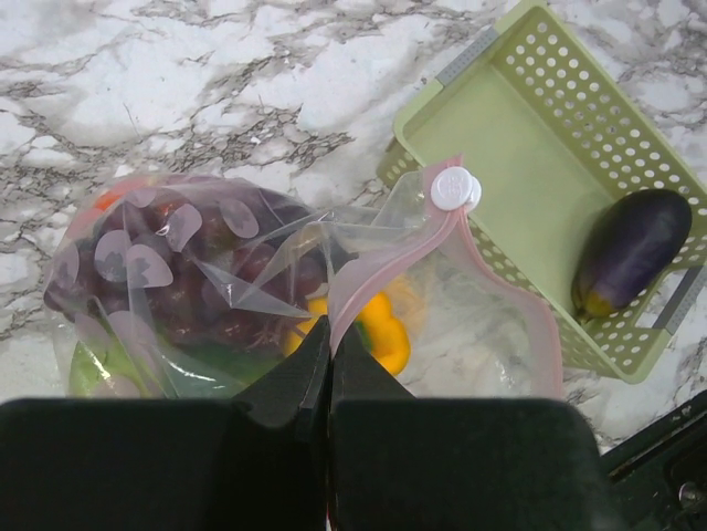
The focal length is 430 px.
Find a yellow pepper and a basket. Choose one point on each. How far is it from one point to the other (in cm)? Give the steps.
Yellow pepper: pixel (387, 334), depth ≈ 25.0 cm
Basket: pixel (556, 143), depth ≈ 47.0 cm
Difference across the image ≈ 26.7 cm
Depth difference = 47.0 - 25.0 = 22.0 cm
Total distance = sqrt(difference across the image^2 + depth difference^2) = sqrt(26.7^2 + 22.0^2) = 34.6 cm
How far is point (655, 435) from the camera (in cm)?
45.0
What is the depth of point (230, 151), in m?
0.38
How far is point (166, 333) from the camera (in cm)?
21.0
